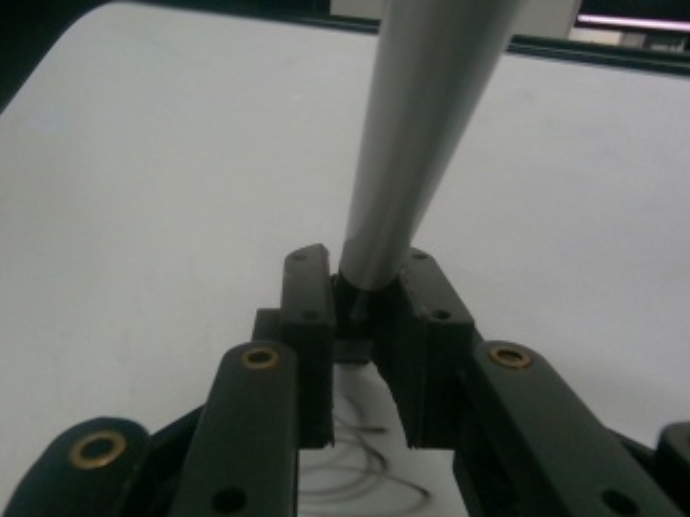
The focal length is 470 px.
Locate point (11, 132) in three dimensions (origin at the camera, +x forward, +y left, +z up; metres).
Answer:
(0.231, 0.173, 0.066)

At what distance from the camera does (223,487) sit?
0.159 feet

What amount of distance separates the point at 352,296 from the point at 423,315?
2.3 centimetres

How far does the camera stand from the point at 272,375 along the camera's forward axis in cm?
6.8

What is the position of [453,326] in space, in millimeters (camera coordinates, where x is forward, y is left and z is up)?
(78, -18, -11)

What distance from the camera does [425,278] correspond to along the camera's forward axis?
9.4cm

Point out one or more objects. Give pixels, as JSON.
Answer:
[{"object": "marker", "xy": [419, 130]}]

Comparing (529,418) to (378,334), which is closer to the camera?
(529,418)

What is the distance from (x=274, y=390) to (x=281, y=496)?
1.8 centimetres

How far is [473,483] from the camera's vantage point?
0.07m

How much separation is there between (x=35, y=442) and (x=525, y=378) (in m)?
0.15

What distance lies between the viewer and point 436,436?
3.19 inches

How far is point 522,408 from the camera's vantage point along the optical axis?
0.06m

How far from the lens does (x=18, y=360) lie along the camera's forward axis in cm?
16.1

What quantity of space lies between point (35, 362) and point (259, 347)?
0.433 feet

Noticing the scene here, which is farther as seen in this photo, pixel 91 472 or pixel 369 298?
pixel 369 298

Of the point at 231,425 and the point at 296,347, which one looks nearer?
the point at 231,425

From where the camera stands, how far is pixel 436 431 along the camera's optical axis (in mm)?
81
